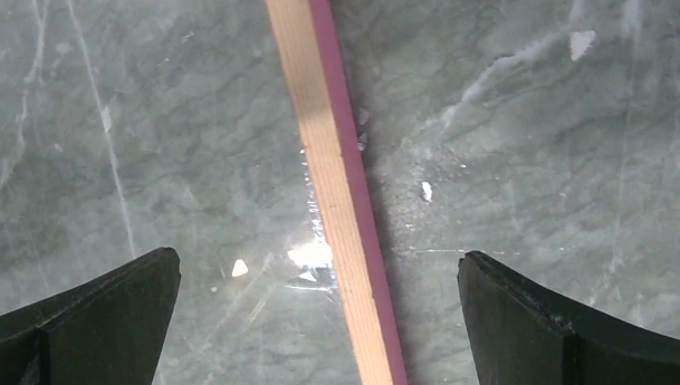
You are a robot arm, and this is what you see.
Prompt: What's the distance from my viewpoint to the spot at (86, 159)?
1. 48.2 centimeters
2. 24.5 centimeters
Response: 2

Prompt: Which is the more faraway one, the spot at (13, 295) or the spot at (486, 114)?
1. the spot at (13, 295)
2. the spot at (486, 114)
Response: 1

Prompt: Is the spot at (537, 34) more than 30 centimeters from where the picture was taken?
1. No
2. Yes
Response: 1

